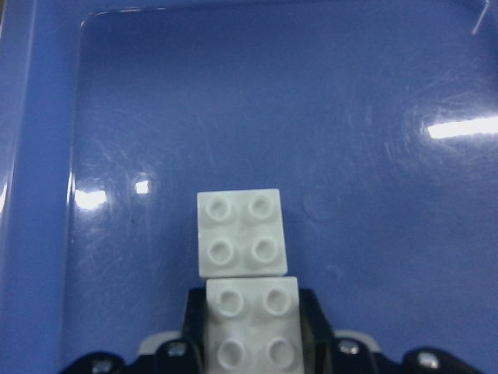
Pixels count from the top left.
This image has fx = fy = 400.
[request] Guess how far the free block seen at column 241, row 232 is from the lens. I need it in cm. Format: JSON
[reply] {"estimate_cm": 15.2}
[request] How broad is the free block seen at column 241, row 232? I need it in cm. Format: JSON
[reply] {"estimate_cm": 3.2}
